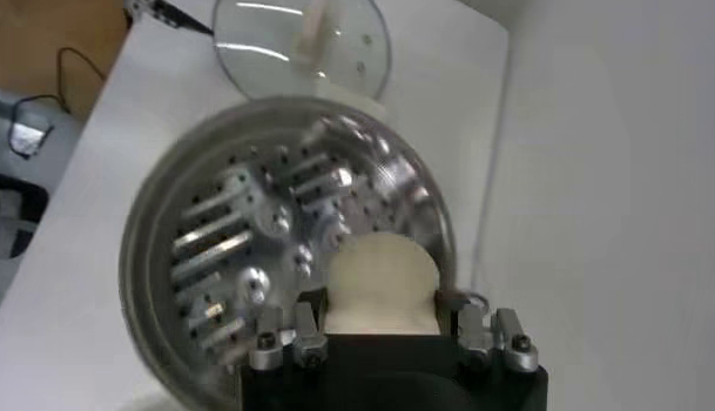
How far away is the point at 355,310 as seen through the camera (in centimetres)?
20.6

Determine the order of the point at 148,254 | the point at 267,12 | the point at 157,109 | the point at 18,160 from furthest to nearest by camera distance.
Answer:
1. the point at 18,160
2. the point at 267,12
3. the point at 157,109
4. the point at 148,254

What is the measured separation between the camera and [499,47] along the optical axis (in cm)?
73.5

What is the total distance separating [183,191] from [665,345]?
1.502 feet

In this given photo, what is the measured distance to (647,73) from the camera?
44.6cm

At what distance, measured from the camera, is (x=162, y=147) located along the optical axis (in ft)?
1.731

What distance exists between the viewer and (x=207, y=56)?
57.0cm

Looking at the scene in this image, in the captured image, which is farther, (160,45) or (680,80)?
(160,45)

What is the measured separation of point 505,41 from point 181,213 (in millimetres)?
668

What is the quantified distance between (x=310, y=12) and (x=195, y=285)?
0.428 metres

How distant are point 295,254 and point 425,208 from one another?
0.464ft

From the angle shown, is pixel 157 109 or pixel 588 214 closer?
pixel 588 214

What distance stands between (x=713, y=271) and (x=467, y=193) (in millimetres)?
357

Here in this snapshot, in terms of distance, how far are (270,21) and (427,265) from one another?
0.523 meters

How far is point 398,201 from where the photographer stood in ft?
1.374

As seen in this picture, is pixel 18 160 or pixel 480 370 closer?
pixel 480 370

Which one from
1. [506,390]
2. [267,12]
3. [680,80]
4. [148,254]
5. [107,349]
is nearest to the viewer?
[506,390]

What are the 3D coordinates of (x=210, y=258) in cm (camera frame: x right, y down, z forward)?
(-14.3, 5.2, 37.9)

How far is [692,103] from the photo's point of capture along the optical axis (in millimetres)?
385

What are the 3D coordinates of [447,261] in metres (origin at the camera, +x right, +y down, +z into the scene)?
(0.088, 0.054, 0.376)

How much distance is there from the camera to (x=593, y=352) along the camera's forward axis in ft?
1.329

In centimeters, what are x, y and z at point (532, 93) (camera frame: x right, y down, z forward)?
(29.3, -18.7, 64.7)

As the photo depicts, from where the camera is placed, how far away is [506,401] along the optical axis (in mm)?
132
